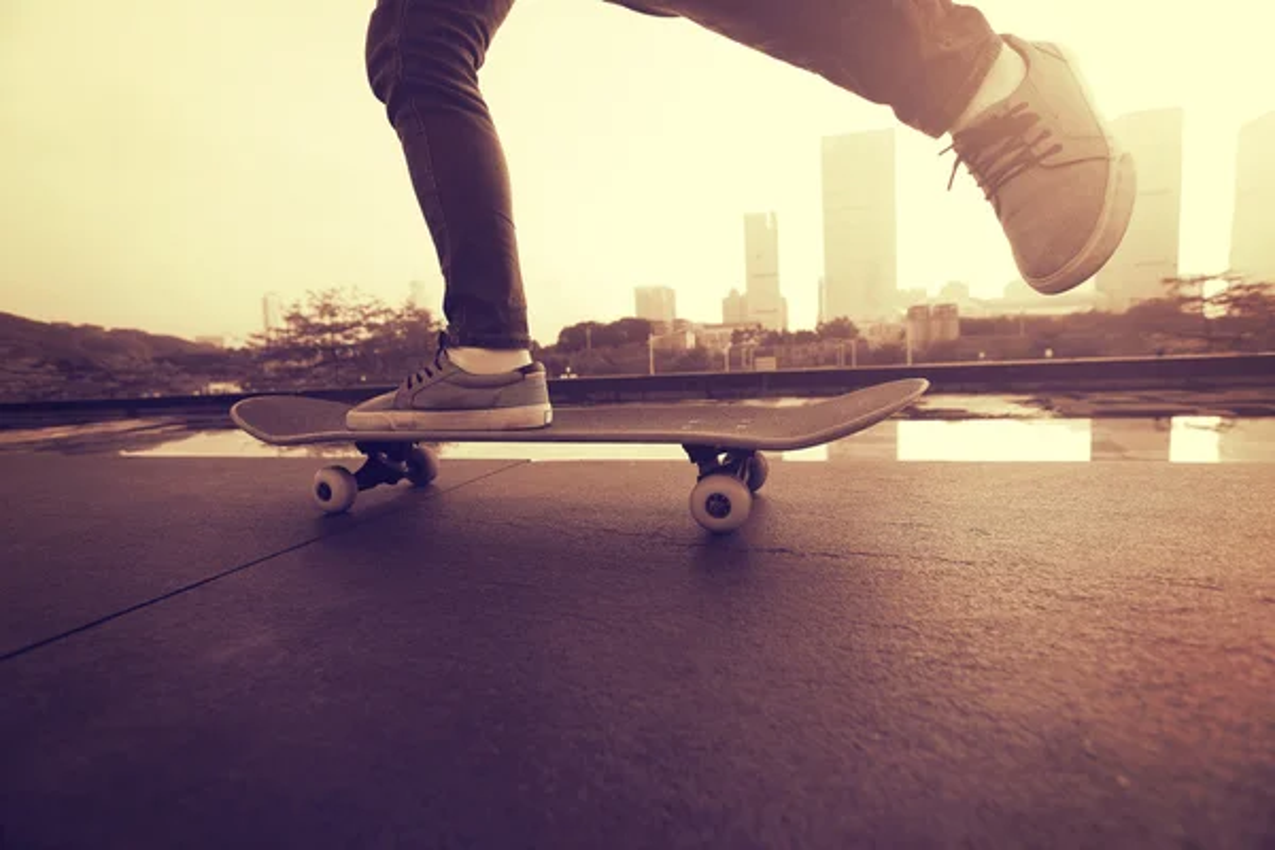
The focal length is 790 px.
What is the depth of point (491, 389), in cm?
80.3
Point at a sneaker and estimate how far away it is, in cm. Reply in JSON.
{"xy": [1050, 173], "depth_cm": 79.4}
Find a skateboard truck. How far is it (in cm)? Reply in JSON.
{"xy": [375, 472], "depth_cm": 92.6}
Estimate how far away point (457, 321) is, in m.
0.803
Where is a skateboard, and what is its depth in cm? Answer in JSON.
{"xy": [593, 423], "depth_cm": 83.2}
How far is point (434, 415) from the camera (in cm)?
80.5
